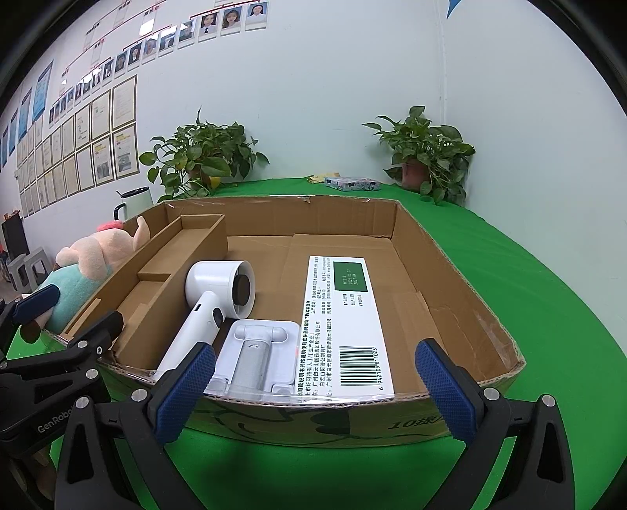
Find the distance between the surface at x=278, y=89 and the camera. Report lengths in centimeters. Format: JSON
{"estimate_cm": 78.4}

Would the surface at x=267, y=153 be more than 200 centimeters from the camera in this shot? Format: JSON
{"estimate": false}

Distance of the surface at x=386, y=296 from the lens? Report lengths in centimeters. Format: JSON
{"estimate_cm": 25.0}

What distance is the surface at x=189, y=271 from the camera at? Report lengths in centimeters. Format: JSON
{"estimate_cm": 20.8}

What is the depth value of the surface at x=338, y=250? Report lengths in centimeters. Format: JSON
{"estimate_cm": 33.8}

How far does the camera sit from the surface at x=306, y=266? Report lengths in centimeters. Format: JSON
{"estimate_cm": 30.2}

